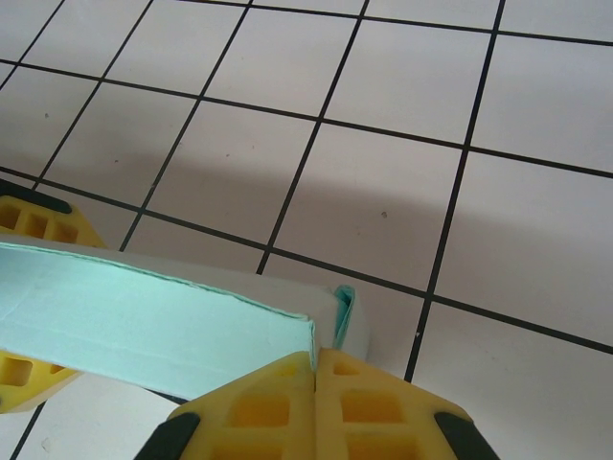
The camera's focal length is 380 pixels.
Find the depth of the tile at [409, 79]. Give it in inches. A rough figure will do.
around 11 inches
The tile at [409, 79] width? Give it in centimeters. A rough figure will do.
around 9 centimeters
